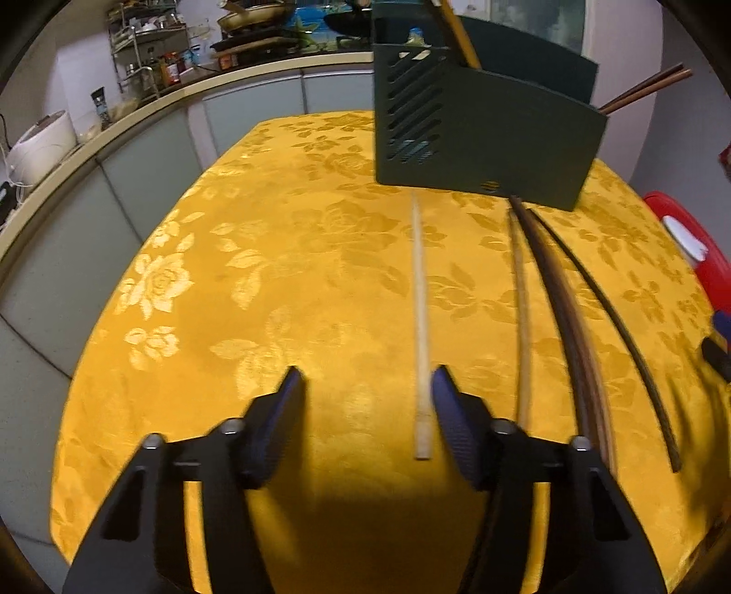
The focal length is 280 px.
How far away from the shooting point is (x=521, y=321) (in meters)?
0.14

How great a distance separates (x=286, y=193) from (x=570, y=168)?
266mm

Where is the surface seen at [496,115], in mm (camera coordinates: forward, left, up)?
(166, -103, 147)

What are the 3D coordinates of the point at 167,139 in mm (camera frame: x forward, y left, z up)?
(632, 642, 534)

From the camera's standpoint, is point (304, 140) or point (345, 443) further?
point (304, 140)

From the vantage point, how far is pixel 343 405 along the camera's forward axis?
12.1cm

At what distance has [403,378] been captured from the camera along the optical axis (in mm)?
129

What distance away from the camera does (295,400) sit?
0.353 ft

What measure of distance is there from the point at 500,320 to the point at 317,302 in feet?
0.34

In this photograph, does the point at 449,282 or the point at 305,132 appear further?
the point at 305,132

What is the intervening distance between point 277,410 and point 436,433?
6.9cm

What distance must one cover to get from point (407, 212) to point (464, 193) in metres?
0.07

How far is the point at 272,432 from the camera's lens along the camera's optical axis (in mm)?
78

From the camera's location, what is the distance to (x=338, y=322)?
149 millimetres

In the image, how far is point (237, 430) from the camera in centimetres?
7.2

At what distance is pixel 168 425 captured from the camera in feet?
0.36

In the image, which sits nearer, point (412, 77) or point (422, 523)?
point (422, 523)

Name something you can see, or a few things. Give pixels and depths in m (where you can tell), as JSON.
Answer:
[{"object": "rice cooker", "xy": [39, 146]}, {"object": "dark green utensil holder", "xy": [484, 137], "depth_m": 0.185}, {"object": "kitchen counter", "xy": [114, 133]}]
